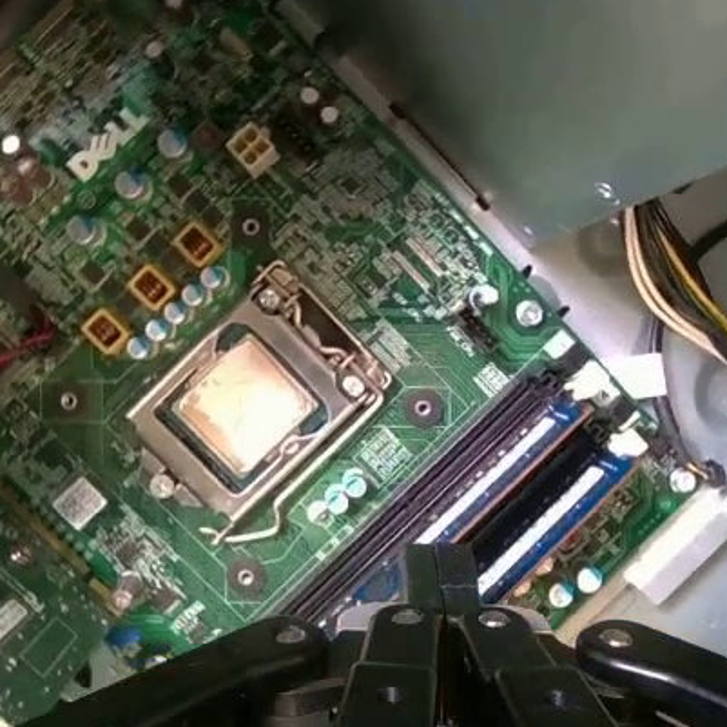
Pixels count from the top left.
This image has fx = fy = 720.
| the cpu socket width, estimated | 4.6cm |
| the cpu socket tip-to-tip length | 6.7cm |
